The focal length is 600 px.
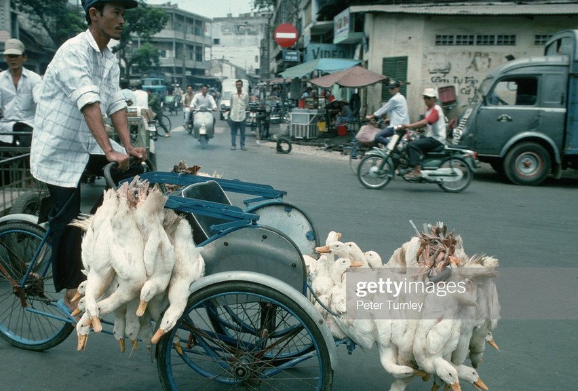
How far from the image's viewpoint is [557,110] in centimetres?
1037

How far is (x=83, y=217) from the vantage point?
3.03m

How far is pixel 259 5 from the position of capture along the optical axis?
56379 mm

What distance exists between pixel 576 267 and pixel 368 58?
1282 centimetres

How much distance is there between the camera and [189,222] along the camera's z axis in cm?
274

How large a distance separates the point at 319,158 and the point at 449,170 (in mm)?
4905

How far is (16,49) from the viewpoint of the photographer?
5390 mm

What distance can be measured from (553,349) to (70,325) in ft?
9.07

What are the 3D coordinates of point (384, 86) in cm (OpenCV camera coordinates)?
(266, -303, 1687)

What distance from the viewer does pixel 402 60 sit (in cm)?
1657

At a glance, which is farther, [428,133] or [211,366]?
[428,133]

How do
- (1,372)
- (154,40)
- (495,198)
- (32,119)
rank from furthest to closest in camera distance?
(154,40)
(495,198)
(32,119)
(1,372)

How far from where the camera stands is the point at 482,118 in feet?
35.2

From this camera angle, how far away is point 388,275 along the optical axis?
2.43m

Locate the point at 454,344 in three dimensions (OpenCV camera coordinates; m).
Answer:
(0.61, 0.55, 2.23)

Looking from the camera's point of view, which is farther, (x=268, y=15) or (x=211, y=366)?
(x=268, y=15)

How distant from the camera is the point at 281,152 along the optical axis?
49.3 feet

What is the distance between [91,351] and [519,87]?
9.51 m

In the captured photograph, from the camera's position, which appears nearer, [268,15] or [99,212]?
[99,212]

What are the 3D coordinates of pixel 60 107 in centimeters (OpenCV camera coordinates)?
(-117, -45, 302)

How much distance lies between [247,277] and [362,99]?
640 inches

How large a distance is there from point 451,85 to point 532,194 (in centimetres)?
734

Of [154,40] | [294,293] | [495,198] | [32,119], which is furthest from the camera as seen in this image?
[154,40]
